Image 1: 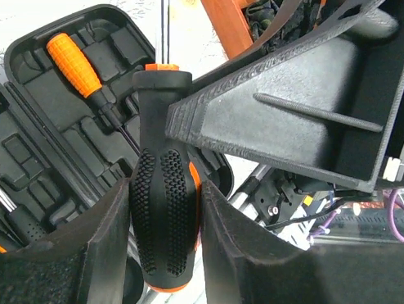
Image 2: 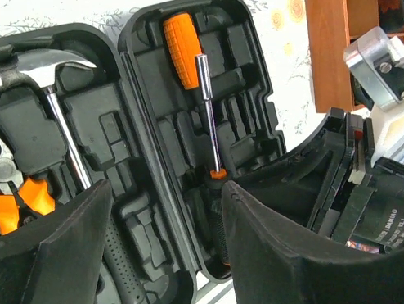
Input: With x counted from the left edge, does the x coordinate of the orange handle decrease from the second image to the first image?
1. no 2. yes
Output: 2
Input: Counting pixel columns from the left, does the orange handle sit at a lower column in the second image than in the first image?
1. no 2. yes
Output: 1
